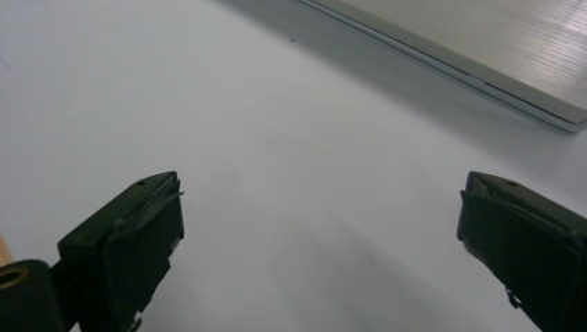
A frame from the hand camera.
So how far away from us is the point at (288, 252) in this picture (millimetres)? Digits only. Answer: 137
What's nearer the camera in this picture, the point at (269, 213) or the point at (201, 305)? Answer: point at (201, 305)
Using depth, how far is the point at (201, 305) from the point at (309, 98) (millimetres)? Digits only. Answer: 127
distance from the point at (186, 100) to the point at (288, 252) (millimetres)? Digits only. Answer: 115
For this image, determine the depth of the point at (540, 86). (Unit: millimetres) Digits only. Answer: 166
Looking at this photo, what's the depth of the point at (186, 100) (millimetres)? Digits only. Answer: 188
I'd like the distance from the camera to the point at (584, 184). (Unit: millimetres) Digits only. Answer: 152
